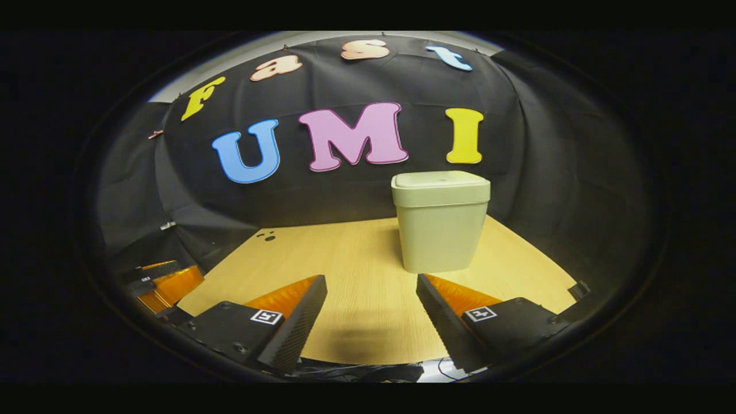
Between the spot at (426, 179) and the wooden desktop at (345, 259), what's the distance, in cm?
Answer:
37.4
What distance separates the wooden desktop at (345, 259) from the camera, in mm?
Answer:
555
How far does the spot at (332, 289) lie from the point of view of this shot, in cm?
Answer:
42.3
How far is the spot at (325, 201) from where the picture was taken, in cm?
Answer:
73.1
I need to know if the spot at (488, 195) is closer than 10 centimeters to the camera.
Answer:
No
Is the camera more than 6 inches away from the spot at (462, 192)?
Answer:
Yes
